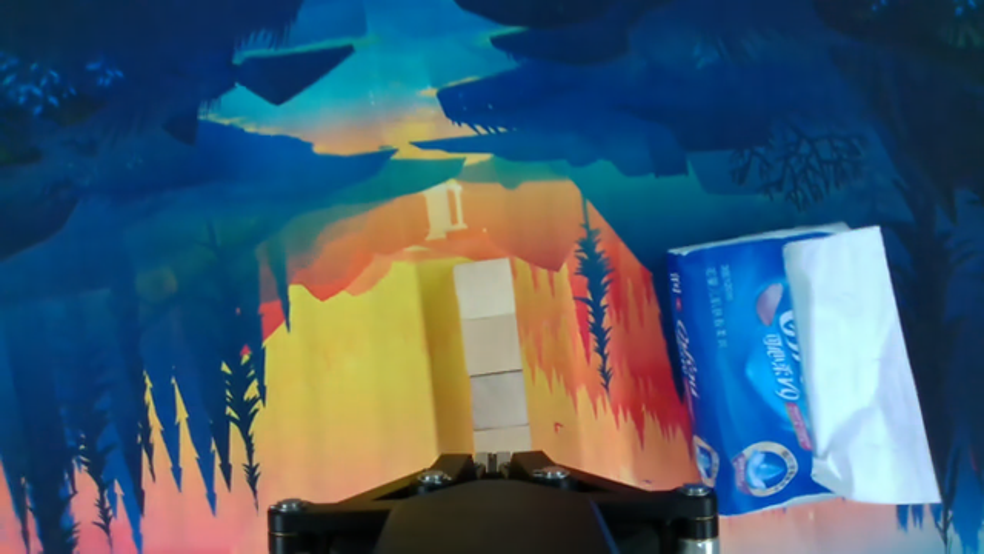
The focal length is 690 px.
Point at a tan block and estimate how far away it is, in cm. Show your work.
Location: (497, 390)
Edges: (495, 374), (501, 427)
Apparent size = sqrt((501 - 495)^2 + (427 - 374)^2) = 53 px
Real size: about 2.8 cm
Distance from the camera = focal length * real size / apparent size = 690 * 2.8 / 53 = 36.5 cm
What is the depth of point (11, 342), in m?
0.380
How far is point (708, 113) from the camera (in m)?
0.388
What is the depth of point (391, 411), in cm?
39.0
